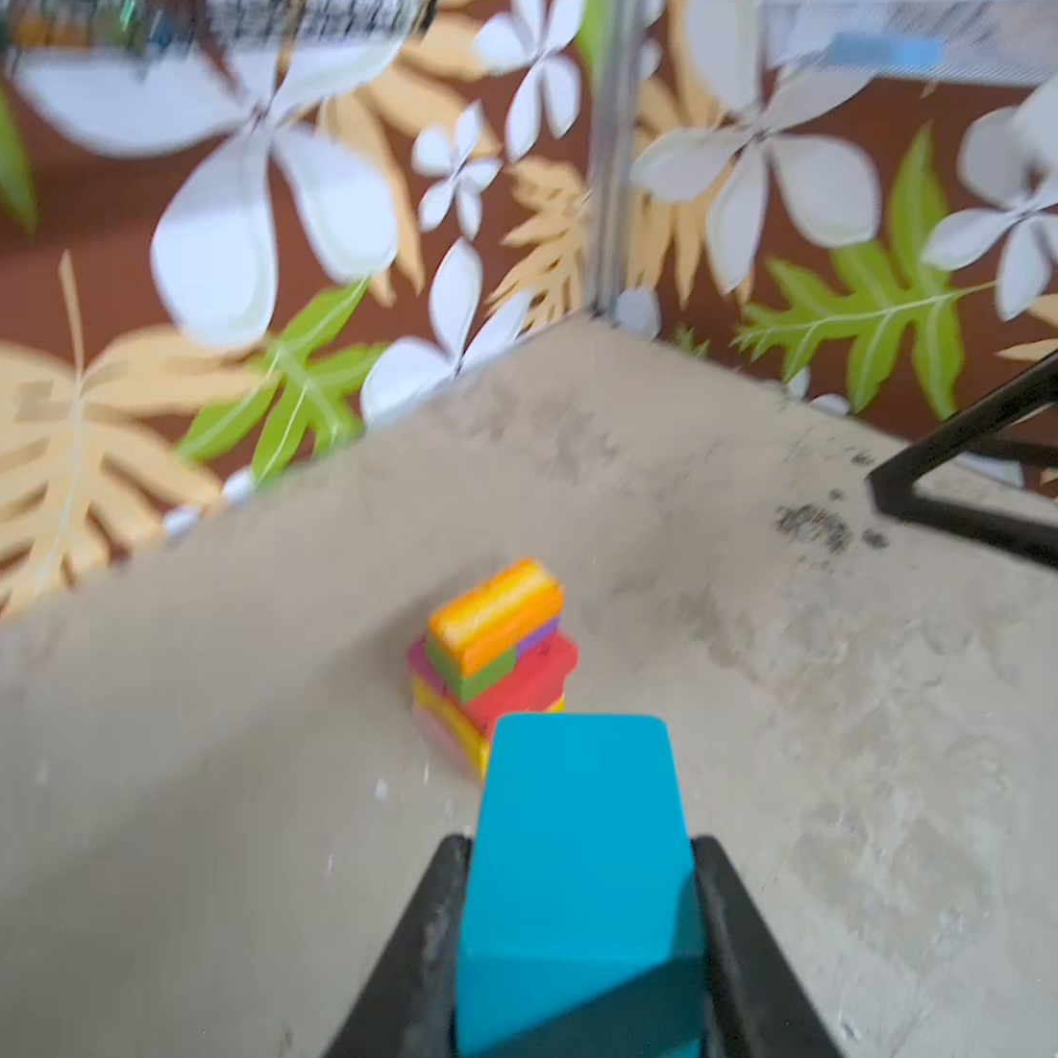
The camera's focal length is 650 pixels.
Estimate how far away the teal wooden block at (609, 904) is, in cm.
8.1
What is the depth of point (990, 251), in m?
0.533
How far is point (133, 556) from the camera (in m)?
0.446
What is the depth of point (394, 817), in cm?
31.2
